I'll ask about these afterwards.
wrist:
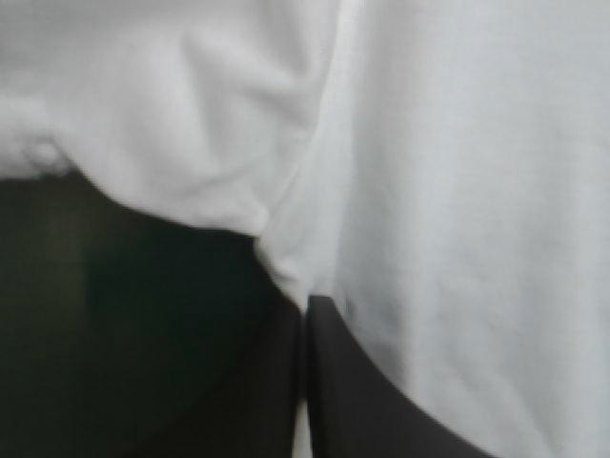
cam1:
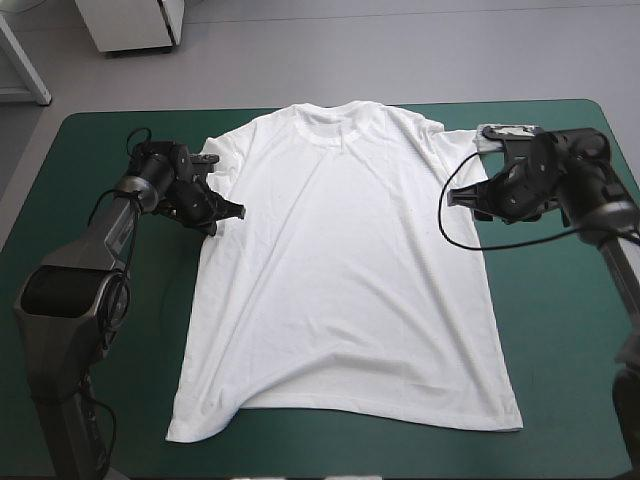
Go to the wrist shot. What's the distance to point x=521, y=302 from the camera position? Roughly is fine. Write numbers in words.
thirteen centimetres

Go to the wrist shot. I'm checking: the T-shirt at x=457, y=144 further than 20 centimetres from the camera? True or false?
false

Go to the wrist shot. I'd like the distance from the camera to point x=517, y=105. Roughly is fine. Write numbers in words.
twelve centimetres

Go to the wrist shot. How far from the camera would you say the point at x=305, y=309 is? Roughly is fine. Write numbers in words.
eleven centimetres

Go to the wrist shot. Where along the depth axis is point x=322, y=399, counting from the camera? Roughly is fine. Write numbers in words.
eight centimetres

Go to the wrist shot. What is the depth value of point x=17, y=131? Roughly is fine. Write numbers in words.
ten centimetres

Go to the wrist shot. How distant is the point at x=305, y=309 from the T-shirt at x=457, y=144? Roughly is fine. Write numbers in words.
six centimetres

